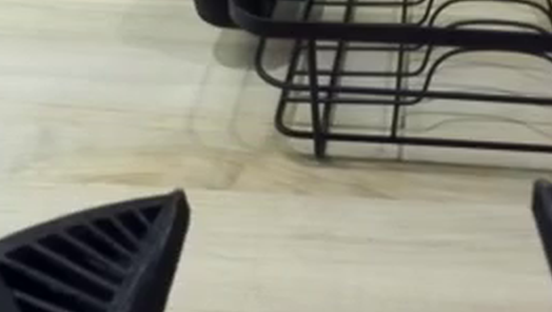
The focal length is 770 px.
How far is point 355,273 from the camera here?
1.204 ft

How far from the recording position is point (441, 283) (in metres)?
0.359

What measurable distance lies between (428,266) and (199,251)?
0.367 ft

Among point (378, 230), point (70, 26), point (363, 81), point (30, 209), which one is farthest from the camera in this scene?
point (70, 26)

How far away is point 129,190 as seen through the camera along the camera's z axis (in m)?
0.419

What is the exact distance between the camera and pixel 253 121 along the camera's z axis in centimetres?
45.6

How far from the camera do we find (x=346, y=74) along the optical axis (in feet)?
1.586

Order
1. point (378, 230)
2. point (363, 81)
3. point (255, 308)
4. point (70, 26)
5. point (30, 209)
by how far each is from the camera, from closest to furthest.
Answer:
point (255, 308) < point (378, 230) < point (30, 209) < point (363, 81) < point (70, 26)

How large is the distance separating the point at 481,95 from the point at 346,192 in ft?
0.330

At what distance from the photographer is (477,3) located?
0.542 meters

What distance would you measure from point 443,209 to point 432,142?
0.047m

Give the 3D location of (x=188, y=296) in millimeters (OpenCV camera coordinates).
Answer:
(-40, 65, 365)

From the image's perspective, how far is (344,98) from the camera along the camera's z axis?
0.467 metres

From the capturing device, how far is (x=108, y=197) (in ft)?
1.364

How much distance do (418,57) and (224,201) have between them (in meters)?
0.172

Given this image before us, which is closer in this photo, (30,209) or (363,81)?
(30,209)

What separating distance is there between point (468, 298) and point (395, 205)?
6.7 centimetres

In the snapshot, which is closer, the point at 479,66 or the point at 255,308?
the point at 255,308

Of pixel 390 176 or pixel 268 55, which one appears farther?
pixel 268 55

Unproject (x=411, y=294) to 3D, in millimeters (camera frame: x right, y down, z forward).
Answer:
(63, 64, 355)

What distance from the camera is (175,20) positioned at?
54.5 cm

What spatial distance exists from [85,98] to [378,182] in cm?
19.1

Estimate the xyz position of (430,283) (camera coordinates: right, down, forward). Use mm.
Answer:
(73, 60, 359)
